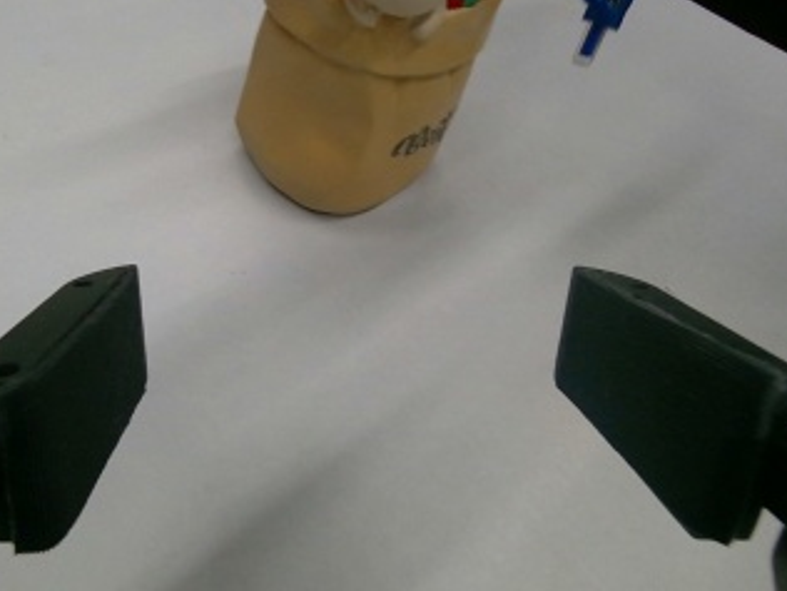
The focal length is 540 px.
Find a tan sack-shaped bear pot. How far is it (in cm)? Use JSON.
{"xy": [362, 61], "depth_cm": 15.5}
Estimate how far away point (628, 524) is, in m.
0.158
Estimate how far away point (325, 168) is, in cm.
18.4
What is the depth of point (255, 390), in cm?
16.2
